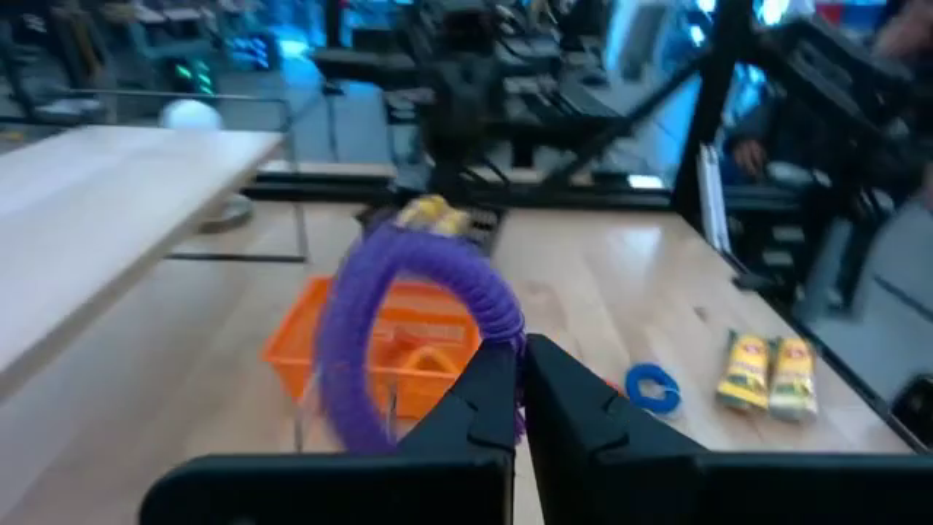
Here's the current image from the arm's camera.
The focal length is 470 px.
In the photo, is the orange basket at pixel x=426, y=333 right or left of the yellow packet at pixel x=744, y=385?
Left.
Quick check: is the yellow packet narrow enough for fingers that open to 6 centimeters?
Yep.
